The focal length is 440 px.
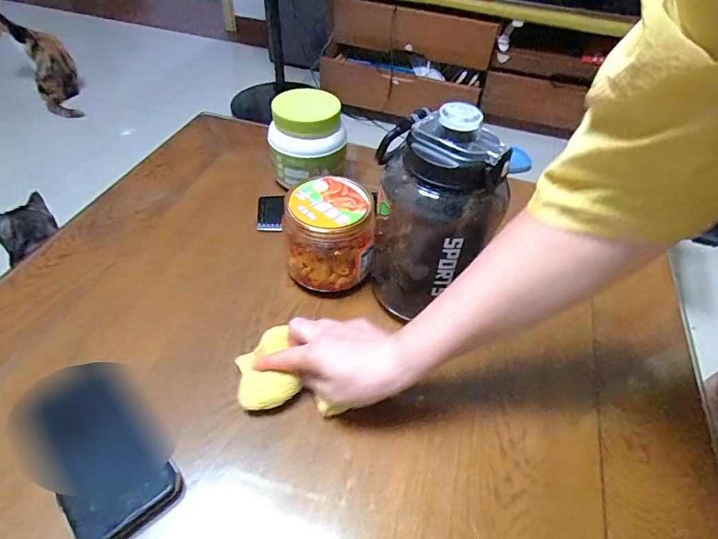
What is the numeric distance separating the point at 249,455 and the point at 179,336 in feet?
0.52

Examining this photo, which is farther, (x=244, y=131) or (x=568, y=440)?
(x=244, y=131)

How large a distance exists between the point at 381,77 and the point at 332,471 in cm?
161.3

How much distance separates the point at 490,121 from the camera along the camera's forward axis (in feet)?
5.99

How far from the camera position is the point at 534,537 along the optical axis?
371 mm

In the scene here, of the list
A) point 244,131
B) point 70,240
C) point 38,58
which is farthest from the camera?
point 38,58

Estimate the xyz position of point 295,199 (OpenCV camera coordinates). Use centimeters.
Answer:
(-7.1, -7.8, 49.7)

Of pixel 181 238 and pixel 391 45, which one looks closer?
pixel 181 238

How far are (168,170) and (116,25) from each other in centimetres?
205.8

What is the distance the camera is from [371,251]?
506mm

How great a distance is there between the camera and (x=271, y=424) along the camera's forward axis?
0.43m

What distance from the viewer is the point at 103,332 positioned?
47.9cm

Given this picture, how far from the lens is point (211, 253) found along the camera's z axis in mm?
586

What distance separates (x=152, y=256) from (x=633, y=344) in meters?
0.72

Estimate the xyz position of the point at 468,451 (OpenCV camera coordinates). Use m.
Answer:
(0.104, 0.172, 0.419)

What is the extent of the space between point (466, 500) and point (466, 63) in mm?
1805

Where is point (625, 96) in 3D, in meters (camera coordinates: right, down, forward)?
(0.144, -0.093, 0.239)

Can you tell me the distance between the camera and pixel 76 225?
0.60 metres

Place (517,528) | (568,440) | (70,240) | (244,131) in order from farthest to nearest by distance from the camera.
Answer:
1. (244,131)
2. (70,240)
3. (568,440)
4. (517,528)

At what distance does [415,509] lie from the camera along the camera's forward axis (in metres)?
0.38

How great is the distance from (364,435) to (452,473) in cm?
8.6

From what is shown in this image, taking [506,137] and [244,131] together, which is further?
[506,137]

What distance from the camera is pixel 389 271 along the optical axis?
524mm
